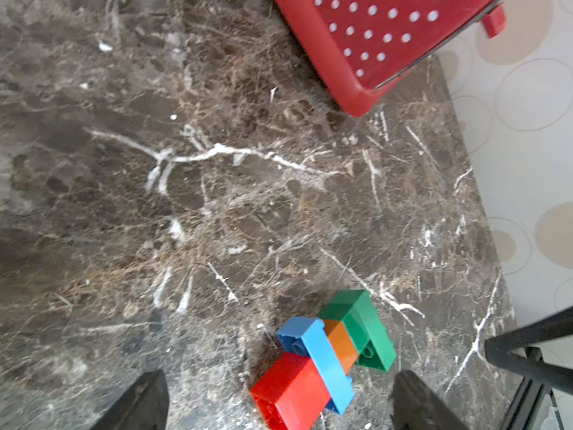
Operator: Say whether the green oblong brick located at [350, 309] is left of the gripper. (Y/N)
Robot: N
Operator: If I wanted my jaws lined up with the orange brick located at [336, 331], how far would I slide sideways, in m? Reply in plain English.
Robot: The left/right displacement of the orange brick located at [336, 331] relative to the tool tip is 0.045 m to the right.
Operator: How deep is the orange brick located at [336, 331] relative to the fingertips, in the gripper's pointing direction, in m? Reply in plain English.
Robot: The approach depth from the fingertips to the orange brick located at [336, 331] is about 0.105 m.
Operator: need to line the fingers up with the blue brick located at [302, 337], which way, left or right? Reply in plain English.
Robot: For alignment with the blue brick located at [302, 337], the direction of travel is right.
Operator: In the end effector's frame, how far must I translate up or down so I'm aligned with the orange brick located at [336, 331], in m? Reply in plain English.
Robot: The up/down move of the end effector in its own frame that lines it up with the orange brick located at [336, 331] is 0.088 m down.
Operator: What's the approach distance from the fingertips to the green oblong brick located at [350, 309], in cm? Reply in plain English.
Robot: Along the tool axis, the green oblong brick located at [350, 309] sits beyond the tool tip by 12.2 cm.
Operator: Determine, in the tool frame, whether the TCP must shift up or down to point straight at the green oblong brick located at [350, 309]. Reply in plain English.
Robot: In the gripper's frame, pointing straight at the green oblong brick located at [350, 309] requires the gripper to move down.
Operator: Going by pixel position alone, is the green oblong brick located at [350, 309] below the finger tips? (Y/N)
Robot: N.
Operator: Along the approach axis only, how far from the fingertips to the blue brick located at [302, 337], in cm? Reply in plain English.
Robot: Along the gripper's pointing direction, the blue brick located at [302, 337] lies ahead of the fingertips by 9.0 cm.
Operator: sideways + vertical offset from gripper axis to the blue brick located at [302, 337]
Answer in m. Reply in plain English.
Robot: Aligning the claw with the blue brick located at [302, 337] in the end effector's frame takes 0.019 m to the right and 0.077 m down.
